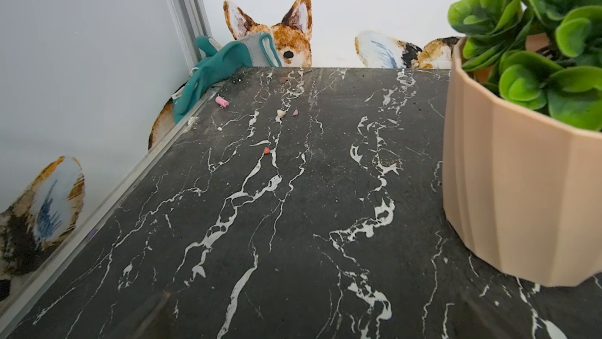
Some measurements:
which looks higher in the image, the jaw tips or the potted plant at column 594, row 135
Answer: the potted plant at column 594, row 135
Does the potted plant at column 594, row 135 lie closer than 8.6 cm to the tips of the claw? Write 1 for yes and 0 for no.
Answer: 0
